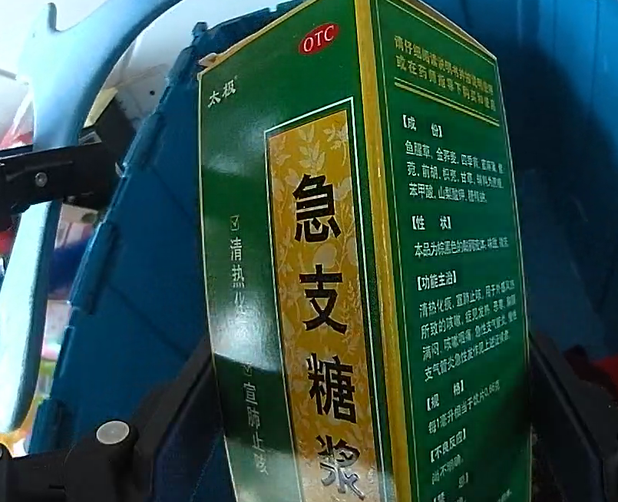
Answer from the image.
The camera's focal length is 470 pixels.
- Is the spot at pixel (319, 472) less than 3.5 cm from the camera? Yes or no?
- no
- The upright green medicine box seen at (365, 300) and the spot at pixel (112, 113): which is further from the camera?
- the spot at pixel (112, 113)
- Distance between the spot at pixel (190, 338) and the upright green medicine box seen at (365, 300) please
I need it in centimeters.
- 27.8 cm
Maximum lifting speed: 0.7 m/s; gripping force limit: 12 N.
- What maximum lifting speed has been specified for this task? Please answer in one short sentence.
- The maximum lifting speed is 0.7 m/s.
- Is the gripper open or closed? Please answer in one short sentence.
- The gripper is open, with its black fingers spread apart on either side of the view.
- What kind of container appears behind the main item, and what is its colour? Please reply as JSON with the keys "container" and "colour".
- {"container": "basket or bin", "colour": "blue"}
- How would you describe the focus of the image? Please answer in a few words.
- Mostly clear, with small text slightly blurred.
